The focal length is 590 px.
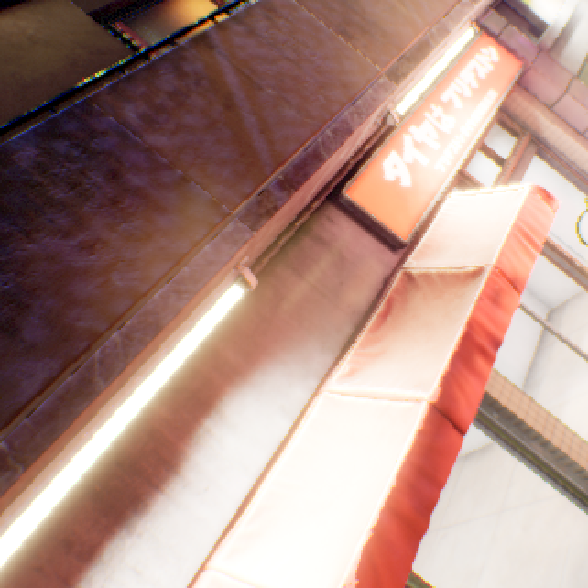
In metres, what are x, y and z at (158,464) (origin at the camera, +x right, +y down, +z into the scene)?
(-0.77, 0.98, 3.78)

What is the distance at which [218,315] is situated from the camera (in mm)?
3623

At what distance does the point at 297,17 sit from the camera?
4.41 metres

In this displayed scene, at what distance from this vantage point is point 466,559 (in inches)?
302

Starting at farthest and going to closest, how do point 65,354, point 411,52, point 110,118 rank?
point 411,52, point 110,118, point 65,354

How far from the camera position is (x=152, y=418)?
3881 millimetres

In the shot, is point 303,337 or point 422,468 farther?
point 303,337

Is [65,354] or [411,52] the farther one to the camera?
[411,52]

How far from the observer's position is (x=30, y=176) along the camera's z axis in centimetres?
308

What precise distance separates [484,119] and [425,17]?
174 cm

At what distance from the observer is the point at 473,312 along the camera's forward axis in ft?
13.5

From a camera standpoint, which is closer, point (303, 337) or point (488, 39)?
point (303, 337)

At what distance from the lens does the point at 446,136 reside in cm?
602

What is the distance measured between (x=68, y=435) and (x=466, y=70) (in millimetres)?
6022

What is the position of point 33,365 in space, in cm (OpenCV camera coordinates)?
(-107, 28, 272)

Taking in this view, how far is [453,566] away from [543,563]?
6.05 feet

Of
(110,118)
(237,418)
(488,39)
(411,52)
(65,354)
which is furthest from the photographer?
(488,39)

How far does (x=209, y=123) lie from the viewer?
3.63 m

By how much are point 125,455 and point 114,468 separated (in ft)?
0.29

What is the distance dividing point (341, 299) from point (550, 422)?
2.36 metres

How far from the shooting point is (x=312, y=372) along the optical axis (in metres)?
4.37

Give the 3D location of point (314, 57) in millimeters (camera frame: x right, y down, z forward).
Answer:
(163, -1793, 4262)

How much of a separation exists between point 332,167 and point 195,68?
1281 millimetres
